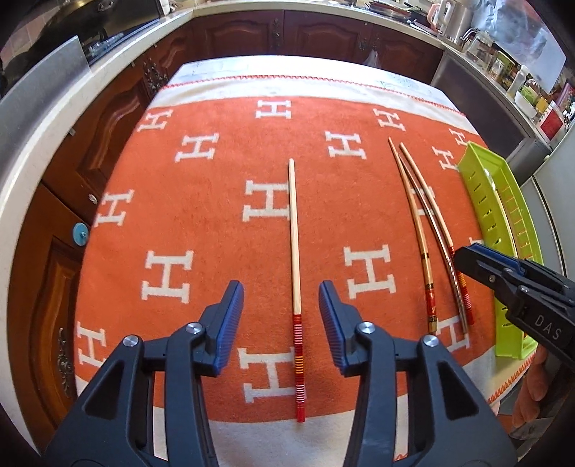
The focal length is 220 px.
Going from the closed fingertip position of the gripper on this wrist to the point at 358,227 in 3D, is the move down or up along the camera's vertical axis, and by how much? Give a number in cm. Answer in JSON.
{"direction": "up", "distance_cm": 3.2}

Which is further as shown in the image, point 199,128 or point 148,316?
point 199,128

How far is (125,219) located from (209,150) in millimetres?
120

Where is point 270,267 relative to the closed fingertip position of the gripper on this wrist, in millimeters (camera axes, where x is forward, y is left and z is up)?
(44, 9, 1)

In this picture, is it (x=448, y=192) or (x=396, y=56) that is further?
(x=396, y=56)

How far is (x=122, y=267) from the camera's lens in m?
0.16

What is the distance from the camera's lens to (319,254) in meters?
0.18

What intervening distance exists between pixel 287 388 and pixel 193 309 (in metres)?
0.09

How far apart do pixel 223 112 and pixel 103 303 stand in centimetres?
26.7

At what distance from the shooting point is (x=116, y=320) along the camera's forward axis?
0.462 feet

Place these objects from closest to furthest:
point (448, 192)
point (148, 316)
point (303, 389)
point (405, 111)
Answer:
point (303, 389)
point (148, 316)
point (448, 192)
point (405, 111)

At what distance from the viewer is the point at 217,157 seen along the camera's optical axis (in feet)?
0.73

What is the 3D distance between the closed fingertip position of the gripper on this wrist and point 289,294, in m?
0.04

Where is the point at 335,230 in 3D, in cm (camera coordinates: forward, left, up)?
(19.1, -4.7, -0.4)

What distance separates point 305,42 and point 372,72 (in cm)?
50.1

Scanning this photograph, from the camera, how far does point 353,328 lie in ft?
0.26

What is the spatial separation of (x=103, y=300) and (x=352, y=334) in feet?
0.68

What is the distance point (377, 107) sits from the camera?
0.951ft

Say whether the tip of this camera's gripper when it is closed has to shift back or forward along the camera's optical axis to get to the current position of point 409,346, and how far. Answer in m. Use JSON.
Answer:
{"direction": "back", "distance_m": 0.062}

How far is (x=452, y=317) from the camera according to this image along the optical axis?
0.506 ft

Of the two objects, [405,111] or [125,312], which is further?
[405,111]

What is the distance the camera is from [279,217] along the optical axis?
19.4 centimetres

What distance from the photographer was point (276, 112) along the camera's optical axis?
264 mm

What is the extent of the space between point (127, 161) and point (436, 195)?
1.263 feet

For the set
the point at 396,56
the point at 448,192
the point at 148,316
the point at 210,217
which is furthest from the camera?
the point at 396,56

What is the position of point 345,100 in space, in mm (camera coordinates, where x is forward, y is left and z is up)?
(291, -98, 192)

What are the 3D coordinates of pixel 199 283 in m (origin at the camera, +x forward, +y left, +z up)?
(0.164, 0.065, -0.047)
